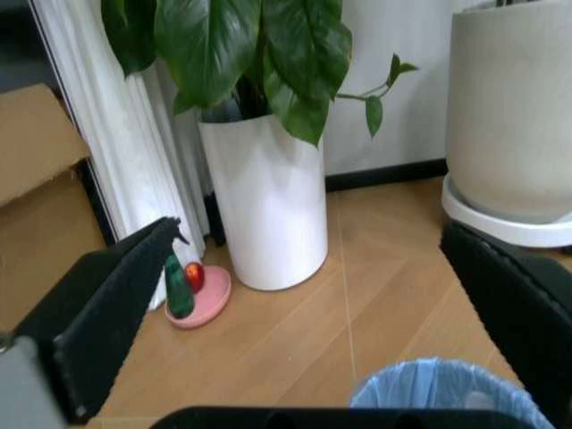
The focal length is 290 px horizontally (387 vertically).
Relative to the camera, the spot at (349, 86) sits at a depth of 1.162 meters.
The spot at (249, 383) has a depth from the camera of 0.688 meters.
Between the spot at (353, 208) and the spot at (66, 196), the one that comes first in depth is the spot at (66, 196).
The distance between the lens and the spot at (37, 149) is 0.698 meters.
Depth comparison of the spot at (500, 405) and the spot at (255, 224): the farther is the spot at (255, 224).
The real-world distance between the spot at (37, 149) and the spot at (255, 224) is approximately 0.555 meters.
